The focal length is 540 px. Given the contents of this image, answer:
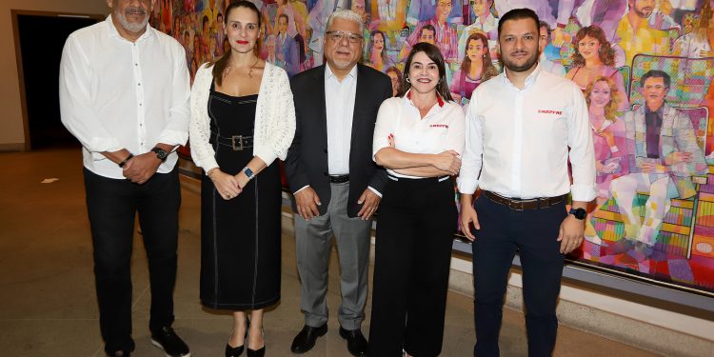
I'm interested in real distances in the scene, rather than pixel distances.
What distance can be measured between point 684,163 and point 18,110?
37.5 ft

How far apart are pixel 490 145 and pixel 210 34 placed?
18.0 feet

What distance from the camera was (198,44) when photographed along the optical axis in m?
7.45

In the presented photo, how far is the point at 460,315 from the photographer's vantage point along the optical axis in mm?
3764

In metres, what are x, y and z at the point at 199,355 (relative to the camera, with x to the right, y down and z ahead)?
(-0.92, 1.03, 3.15)

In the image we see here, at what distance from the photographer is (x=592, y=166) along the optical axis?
246 cm

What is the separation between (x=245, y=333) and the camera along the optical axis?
10.1ft

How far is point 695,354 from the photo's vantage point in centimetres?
311

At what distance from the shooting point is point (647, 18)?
2951 millimetres

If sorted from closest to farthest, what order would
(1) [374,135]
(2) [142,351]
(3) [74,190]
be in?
1. (1) [374,135]
2. (2) [142,351]
3. (3) [74,190]

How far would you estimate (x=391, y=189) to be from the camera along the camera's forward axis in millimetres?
2674

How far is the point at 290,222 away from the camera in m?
5.64

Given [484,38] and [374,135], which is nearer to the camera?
[374,135]

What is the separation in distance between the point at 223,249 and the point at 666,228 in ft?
8.16

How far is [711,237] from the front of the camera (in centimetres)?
292

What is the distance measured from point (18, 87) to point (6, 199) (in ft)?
15.9

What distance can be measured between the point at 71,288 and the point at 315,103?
8.39ft

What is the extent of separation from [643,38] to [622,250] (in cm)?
125

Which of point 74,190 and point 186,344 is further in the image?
point 74,190

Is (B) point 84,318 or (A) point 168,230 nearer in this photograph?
(A) point 168,230

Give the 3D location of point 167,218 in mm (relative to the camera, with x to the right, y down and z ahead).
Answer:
(-1036, 218, 2941)

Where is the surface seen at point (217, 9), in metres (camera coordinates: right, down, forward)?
(-1.75, -2.13, 6.79)

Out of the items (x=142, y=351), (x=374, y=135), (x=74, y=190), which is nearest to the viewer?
(x=374, y=135)
